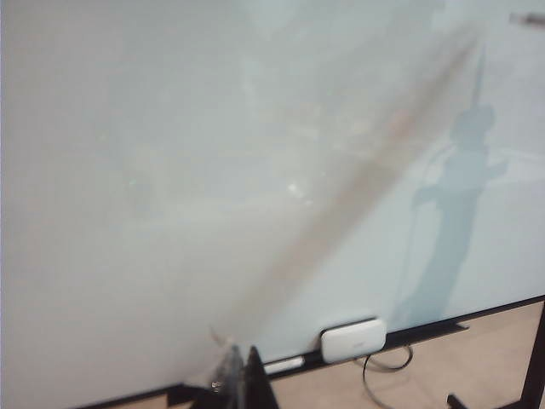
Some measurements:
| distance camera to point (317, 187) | 0.617 m |
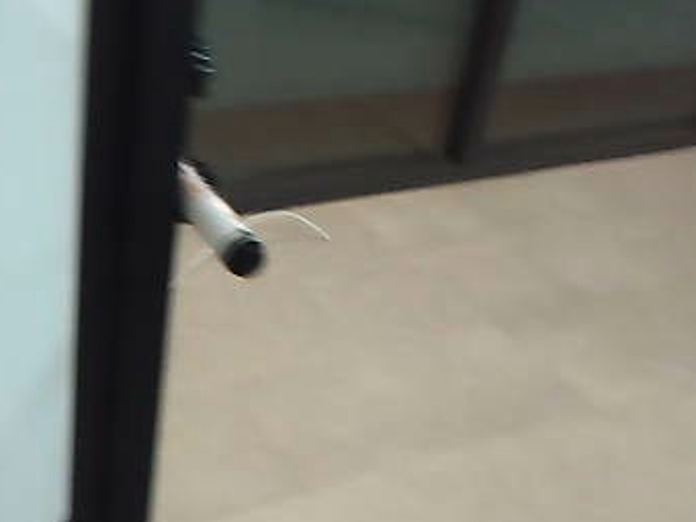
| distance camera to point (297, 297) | 2.023 m |
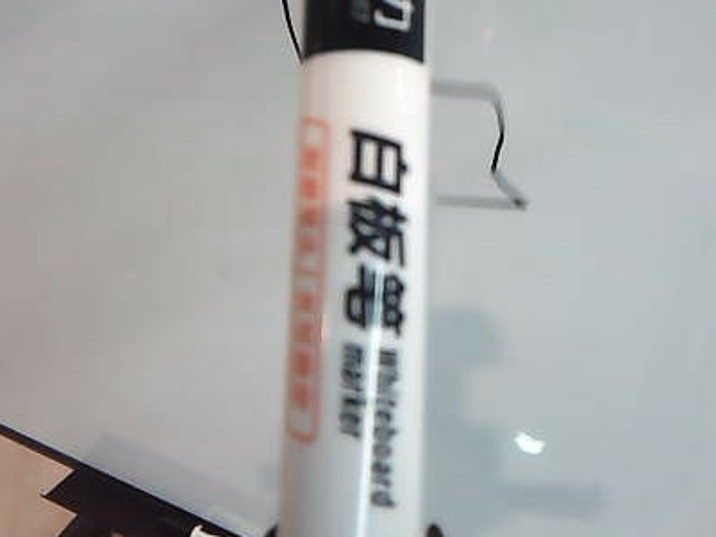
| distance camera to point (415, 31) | 0.090 m |
